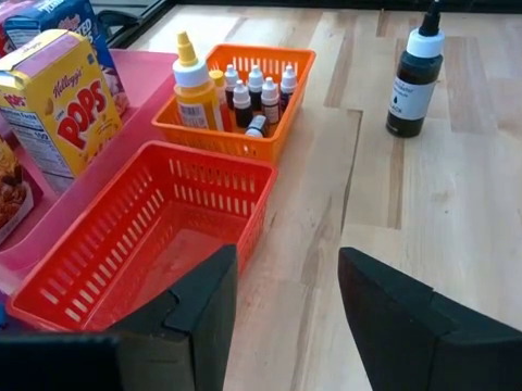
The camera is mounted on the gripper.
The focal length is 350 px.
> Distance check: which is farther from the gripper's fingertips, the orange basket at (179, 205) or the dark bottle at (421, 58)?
the dark bottle
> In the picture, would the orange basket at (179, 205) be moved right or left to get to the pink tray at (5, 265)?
left
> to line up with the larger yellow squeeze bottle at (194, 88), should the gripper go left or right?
left
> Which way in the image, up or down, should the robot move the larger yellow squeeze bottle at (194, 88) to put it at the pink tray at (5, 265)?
down
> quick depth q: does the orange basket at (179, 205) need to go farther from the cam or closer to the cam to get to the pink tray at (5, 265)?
closer
